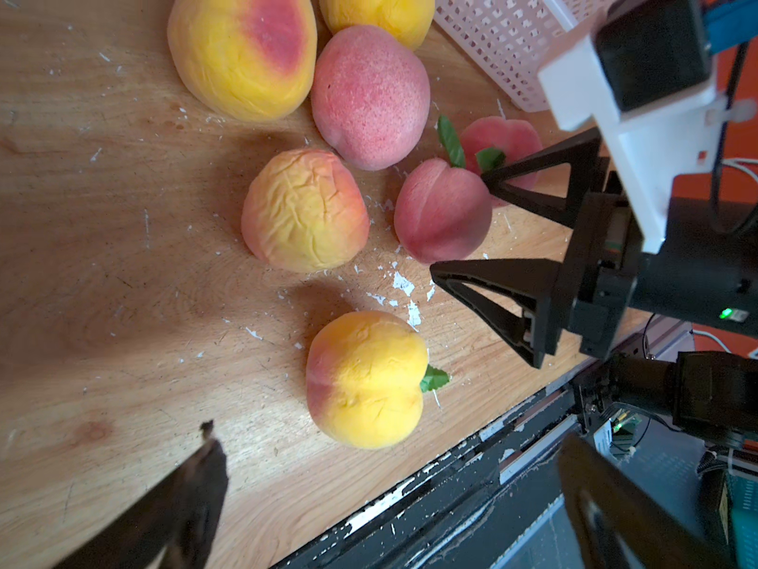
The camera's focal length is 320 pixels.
From the jaws, how far left or right is the leaf at (433, 380) in cm? Use signs: + is right.
+3.5
What depth would a depth sensor at the camera report for the leaf at (433, 380) in cm?
21.5
